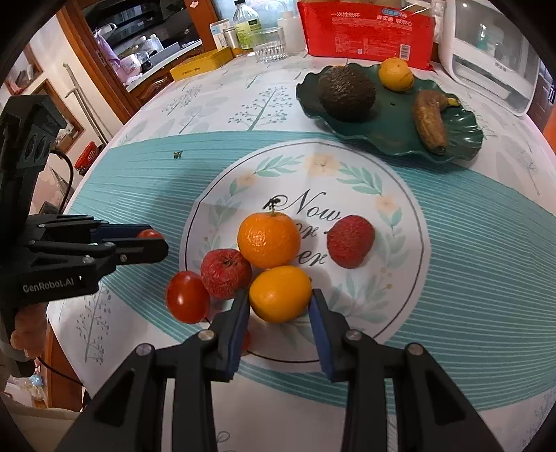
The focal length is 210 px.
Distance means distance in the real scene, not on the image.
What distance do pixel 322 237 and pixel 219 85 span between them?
15.55 inches

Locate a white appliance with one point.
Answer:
[493,56]

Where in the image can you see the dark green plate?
[393, 138]

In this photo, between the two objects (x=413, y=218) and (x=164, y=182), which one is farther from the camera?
(x=164, y=182)

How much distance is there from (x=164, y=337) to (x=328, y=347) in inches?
5.31

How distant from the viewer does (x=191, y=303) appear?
0.125 m

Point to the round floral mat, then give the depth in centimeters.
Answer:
[393, 236], 14.1 centimeters

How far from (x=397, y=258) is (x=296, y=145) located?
0.473ft

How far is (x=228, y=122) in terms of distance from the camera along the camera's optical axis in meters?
0.252

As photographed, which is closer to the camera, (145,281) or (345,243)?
(345,243)

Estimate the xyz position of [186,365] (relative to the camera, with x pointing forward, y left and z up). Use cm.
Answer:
(5.9, 3.2, -4.4)

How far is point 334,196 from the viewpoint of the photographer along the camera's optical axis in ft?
0.544

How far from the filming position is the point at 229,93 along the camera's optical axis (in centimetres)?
30.5

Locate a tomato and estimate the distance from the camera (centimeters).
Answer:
(187, 295), 12.5 centimeters

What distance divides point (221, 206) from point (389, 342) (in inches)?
6.76

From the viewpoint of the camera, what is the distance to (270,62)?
1.194 ft

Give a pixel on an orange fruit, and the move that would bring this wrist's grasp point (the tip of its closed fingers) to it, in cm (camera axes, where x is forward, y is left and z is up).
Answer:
[396,73], offset (5.9, -15.9, 26.1)

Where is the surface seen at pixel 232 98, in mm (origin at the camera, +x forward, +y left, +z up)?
(291, 77, 234)

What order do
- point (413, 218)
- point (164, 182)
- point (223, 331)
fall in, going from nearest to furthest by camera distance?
point (223, 331), point (413, 218), point (164, 182)

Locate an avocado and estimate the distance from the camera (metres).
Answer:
(347,92), 0.164 metres

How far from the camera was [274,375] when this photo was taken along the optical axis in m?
0.116

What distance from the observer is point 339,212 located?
15.8cm

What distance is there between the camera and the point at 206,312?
13.4 cm
